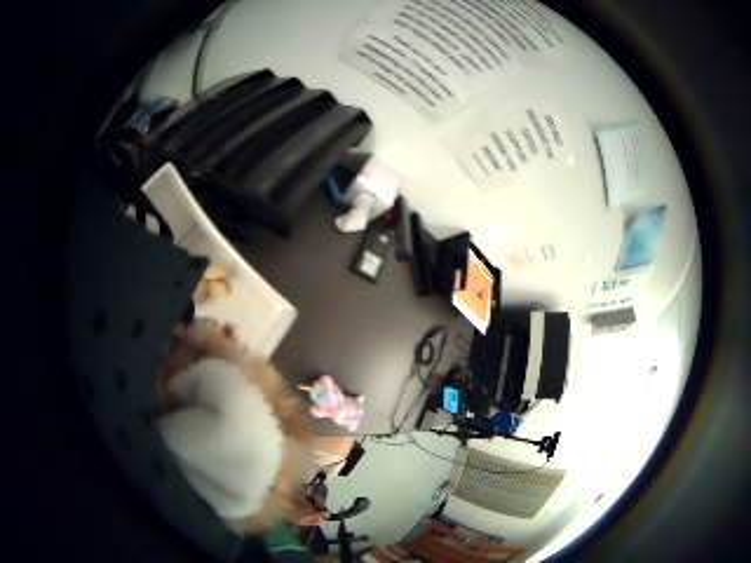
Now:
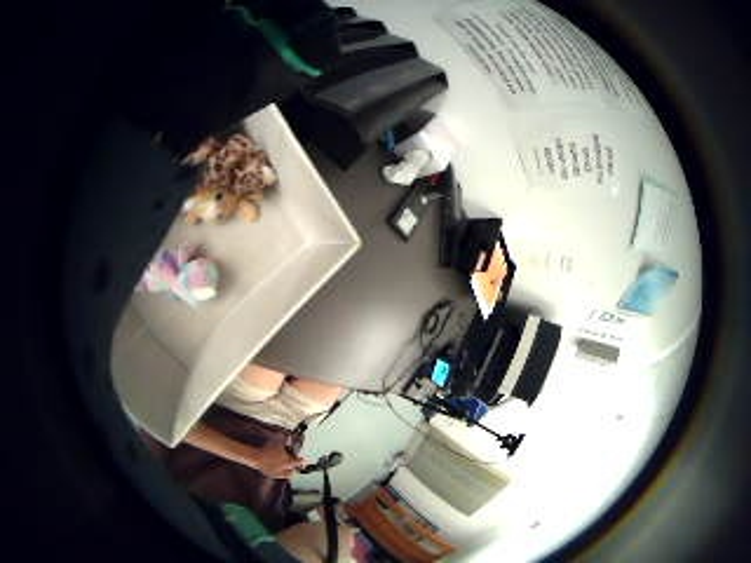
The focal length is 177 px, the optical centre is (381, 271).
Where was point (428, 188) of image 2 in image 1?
[384, 226]
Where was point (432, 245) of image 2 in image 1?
[406, 278]
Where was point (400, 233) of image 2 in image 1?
[367, 277]
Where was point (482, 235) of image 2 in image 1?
[452, 254]
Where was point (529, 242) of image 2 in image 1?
[505, 244]
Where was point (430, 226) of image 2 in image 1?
[398, 261]
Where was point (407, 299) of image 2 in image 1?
[394, 337]
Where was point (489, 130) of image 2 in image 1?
[425, 152]
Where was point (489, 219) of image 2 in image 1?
[456, 235]
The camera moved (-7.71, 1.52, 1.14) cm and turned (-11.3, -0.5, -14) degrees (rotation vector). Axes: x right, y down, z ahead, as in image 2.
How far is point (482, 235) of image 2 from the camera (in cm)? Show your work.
In image 1: (452, 254)
Lens distortion: too large to triangulate
Depth by eye ≈ 57.7 cm
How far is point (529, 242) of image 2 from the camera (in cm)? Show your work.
In image 1: (505, 244)
Lens distortion: too large to triangulate
Depth by eye ≈ 57.1 cm
